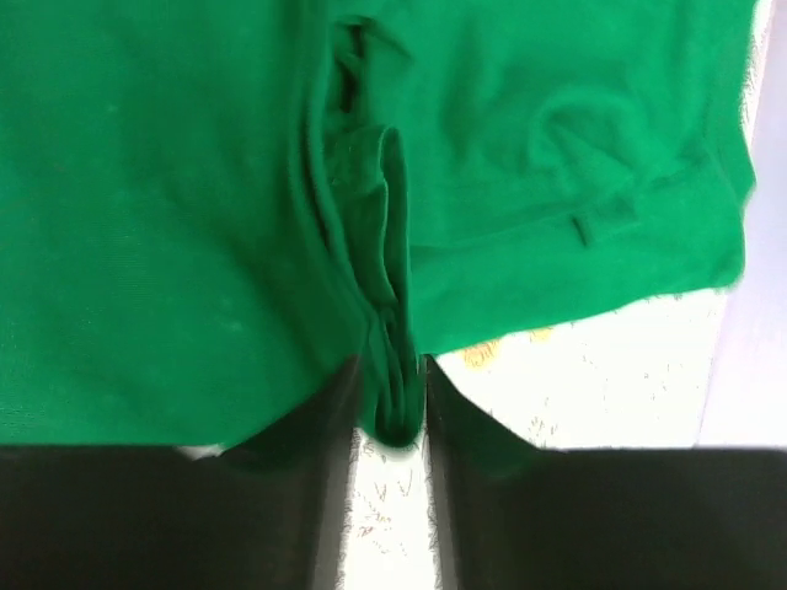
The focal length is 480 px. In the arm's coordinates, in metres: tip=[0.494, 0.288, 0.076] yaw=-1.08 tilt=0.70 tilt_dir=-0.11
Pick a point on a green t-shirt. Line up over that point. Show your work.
Green t-shirt: pixel (255, 193)
Spot straight below the gripper: (378, 351)
Offset right in the image ≈ -0.030 m
Offset up in the image ≈ 0.049 m
Image right, in the arm's axes = (cos(yaw), sin(yaw)) = (cos(-1.08), sin(-1.08)) = (0.471, -0.882)
Image up, in the arm's axes = (-sin(yaw), cos(yaw)) = (0.882, 0.471)
Move = offset right · image right + offset up · image up = -0.030 · (0.471, -0.882) + 0.049 · (0.882, 0.471) = (0.029, 0.050) m
New position = tip + move = (0.494, 0.288) + (0.029, 0.050) = (0.523, 0.338) m
Distance to move = √(0.029² + 0.050²) = 0.058 m
Already lined up (within 0.02 m)? 0.058 ≥ 0.02, so no
